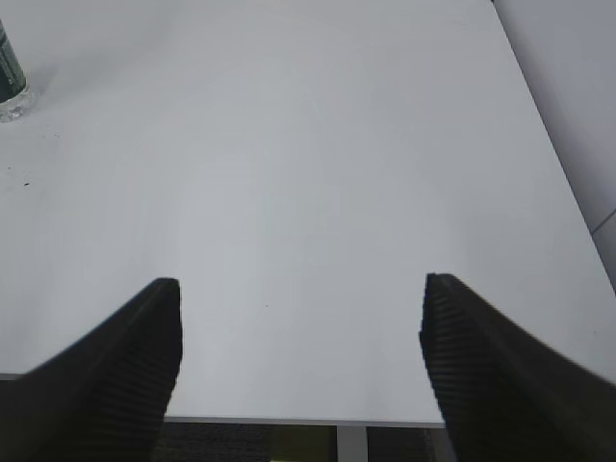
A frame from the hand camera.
Question: Depth reading at pixel [497, 222]?
Answer: 438 mm

Question: Give me the range from the camera to pixel [99, 86].
Answer: 491 mm

Question: How far off is pixel [582, 285] from pixel [405, 396]?
Answer: 192 mm

Question: From where this photo was taken, how far away is pixel [131, 105]?
Answer: 478 mm

Question: Determine whether pixel [405, 396] or pixel [468, 225] is closer to the camera.
Answer: Pixel [405, 396]

Question: I want to know how far pixel [582, 285] is from the camera.
Answer: 407 mm

Question: Tell me the distance between pixel [468, 225] and pixel [99, 86].
Answer: 393 mm

Question: In this picture, how far from the camera is pixel [397, 181]?
Answer: 455 mm

